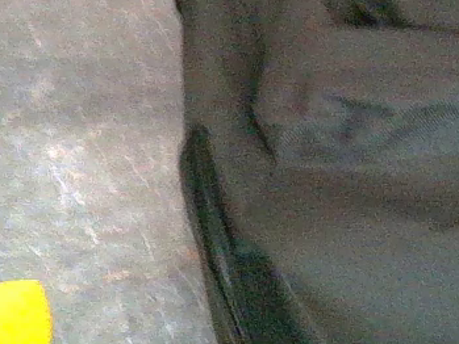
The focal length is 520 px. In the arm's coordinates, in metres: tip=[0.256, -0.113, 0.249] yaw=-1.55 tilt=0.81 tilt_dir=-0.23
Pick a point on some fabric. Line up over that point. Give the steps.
Fabric: at (434, 116)
Where the gripper would land: (228, 287)
Error right in the image ≈ 0.089 m
Error up in the image ≈ 0.072 m
Image right, in the arm's axes = (cos(yaw), sin(yaw)) = (cos(-1.55), sin(-1.55)) = (0.021, -1.000)
Image up, in the arm's axes = (-sin(yaw), cos(yaw)) = (1.000, 0.021)
Move = error right × image right + error up × image up = 0.089 × (0.021, -1.000) + 0.072 × (1.000, 0.021) = (0.074, -0.087) m
Goal = tip + move = (0.256, -0.113) + (0.074, -0.087) = (0.330, -0.200) m
Distance to move = √(0.074² + (-0.087)²) = 0.114 m
Lined up before moving (within 0.02 m)? 0.114 ≥ 0.02, so no
